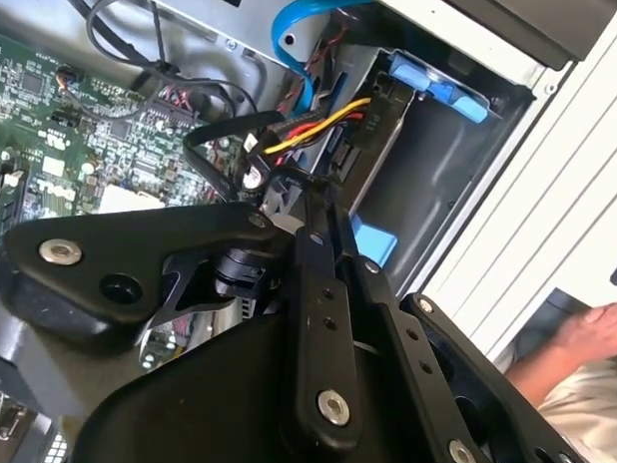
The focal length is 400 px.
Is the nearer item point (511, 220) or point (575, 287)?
point (511, 220)

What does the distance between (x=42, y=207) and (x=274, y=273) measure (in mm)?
278

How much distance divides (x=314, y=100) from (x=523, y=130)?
9.8 centimetres

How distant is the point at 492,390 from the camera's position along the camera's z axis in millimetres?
89

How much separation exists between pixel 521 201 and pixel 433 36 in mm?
291

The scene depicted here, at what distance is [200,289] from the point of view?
0.338 feet

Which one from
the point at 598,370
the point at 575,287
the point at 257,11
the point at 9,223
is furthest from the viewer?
the point at 598,370

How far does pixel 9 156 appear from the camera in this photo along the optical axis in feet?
0.907

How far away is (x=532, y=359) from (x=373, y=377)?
778 millimetres

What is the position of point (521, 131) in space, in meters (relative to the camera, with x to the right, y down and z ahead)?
(0.093, -0.044, 0.171)

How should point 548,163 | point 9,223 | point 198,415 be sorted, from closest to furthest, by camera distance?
point 198,415 → point 9,223 → point 548,163

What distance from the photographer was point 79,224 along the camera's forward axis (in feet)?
0.253

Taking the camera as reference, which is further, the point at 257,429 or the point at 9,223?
the point at 9,223

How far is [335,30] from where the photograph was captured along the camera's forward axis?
0.209 m

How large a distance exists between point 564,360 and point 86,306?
809 mm

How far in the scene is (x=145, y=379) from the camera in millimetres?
62

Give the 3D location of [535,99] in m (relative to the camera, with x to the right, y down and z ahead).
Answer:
(0.095, -0.056, 0.165)

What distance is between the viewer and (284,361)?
77mm

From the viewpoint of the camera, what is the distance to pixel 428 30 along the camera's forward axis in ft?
0.476

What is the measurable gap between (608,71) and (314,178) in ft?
1.142

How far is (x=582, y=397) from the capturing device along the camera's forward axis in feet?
2.372

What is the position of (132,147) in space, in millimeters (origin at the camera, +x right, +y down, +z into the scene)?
(-132, -63, 293)

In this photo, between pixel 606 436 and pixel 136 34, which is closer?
pixel 136 34
